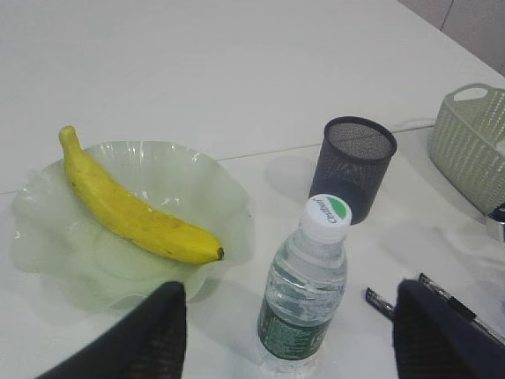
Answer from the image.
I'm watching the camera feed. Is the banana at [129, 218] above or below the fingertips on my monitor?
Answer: Above.
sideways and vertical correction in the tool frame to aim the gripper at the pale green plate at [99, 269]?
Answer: 18.3 cm left, then 14.4 cm down.
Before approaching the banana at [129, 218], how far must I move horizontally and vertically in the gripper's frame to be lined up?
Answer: 15.8 cm left, then 10.3 cm down.
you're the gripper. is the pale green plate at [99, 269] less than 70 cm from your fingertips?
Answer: Yes.
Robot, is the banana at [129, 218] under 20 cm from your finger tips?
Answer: No.
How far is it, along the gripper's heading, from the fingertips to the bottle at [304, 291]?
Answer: 15.9 cm.
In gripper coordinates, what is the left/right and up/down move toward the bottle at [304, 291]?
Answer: 1.2 cm right, then 9.7 cm down.
